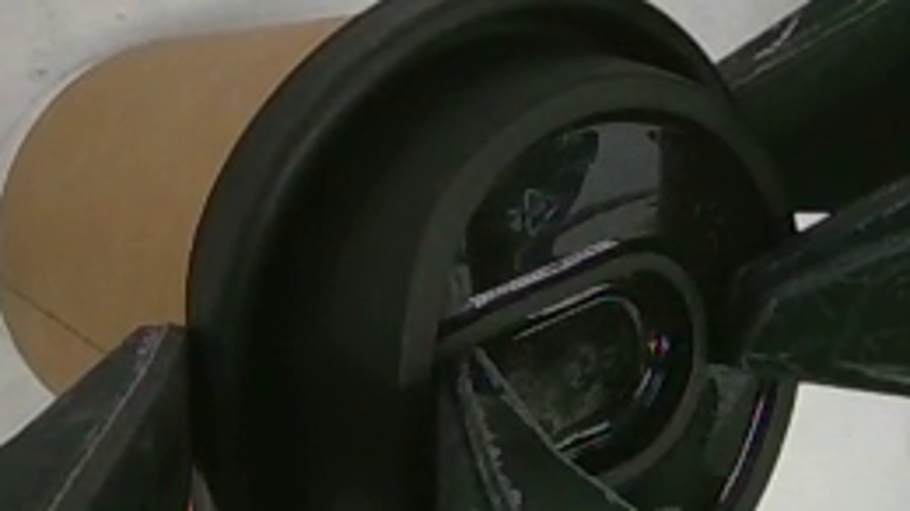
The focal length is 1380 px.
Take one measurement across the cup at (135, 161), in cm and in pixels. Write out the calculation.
True size ≈ 5.9 cm
Edge pixels: (26, 361), (206, 32)
Size in the image = √((206 - 26)² + (361 - 32)²) = 375 px
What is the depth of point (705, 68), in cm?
17.4
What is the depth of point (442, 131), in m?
0.148
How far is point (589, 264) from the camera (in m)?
0.156
